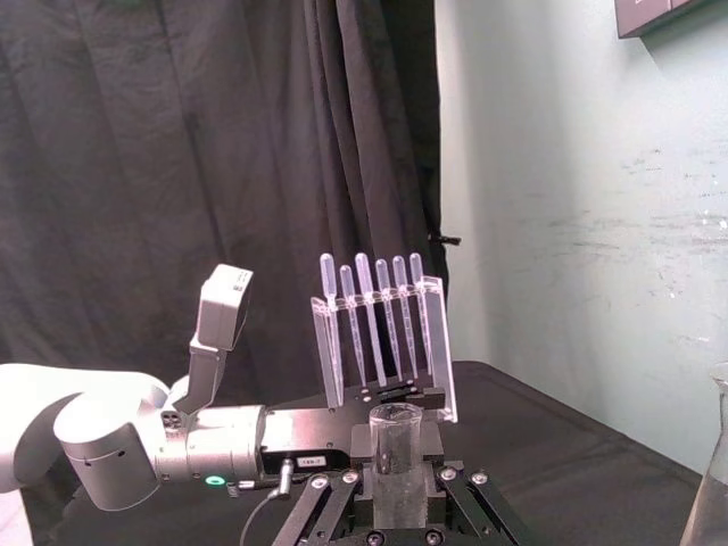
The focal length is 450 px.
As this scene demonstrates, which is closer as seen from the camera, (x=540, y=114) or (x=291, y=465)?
(x=291, y=465)

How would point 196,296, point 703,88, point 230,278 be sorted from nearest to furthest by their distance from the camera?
1. point 230,278
2. point 703,88
3. point 196,296

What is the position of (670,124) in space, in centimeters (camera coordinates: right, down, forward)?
(44.8, -23.1, 65.8)

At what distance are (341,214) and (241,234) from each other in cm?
30.1

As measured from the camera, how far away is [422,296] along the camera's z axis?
57.1 cm

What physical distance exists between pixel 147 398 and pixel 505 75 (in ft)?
3.221

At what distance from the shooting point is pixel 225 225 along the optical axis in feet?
3.747

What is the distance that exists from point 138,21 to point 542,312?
1162 millimetres

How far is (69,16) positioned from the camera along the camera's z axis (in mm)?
1007

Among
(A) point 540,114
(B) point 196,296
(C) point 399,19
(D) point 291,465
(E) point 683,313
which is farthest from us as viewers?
(B) point 196,296

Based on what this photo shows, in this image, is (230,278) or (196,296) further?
(196,296)

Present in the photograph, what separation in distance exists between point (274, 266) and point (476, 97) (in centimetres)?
67.6

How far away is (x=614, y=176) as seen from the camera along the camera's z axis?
2.528 feet

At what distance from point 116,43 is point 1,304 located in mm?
672

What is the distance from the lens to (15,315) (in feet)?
3.489

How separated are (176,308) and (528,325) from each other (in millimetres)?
887

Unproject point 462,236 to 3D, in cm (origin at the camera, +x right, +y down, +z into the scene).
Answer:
(28.0, -13.2, 133.8)

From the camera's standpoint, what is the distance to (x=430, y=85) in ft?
3.558

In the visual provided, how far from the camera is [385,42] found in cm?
89.0

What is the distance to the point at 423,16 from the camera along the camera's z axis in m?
1.057

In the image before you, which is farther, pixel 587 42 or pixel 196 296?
pixel 196 296

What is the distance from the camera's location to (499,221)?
1.132 meters

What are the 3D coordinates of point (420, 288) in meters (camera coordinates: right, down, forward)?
(0.065, 0.010, 0.564)
